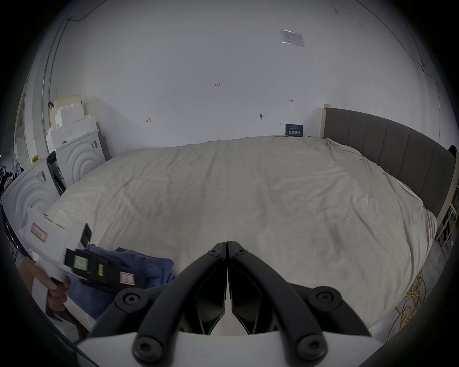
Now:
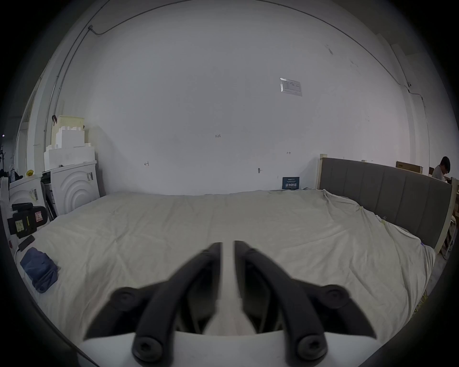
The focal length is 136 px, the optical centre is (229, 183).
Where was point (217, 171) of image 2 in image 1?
[219, 118]
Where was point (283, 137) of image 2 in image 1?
[285, 85]
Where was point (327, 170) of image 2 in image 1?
[331, 119]
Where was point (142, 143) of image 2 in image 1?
[142, 101]
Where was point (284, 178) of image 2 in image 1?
[287, 125]
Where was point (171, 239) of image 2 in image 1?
[175, 176]
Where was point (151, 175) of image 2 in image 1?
[154, 130]
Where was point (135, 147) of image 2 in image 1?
[135, 106]
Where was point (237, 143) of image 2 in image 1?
[238, 90]
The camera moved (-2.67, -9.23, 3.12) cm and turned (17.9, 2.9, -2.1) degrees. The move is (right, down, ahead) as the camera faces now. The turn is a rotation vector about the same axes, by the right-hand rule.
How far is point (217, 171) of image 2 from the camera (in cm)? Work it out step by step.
Match in image 1: (219, 118)
Lens distortion: too large to triangulate
Depth ≈ 110.8 cm
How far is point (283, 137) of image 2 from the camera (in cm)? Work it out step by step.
Match in image 1: (285, 85)
Lens distortion: too large to triangulate
Depth ≈ 107.7 cm
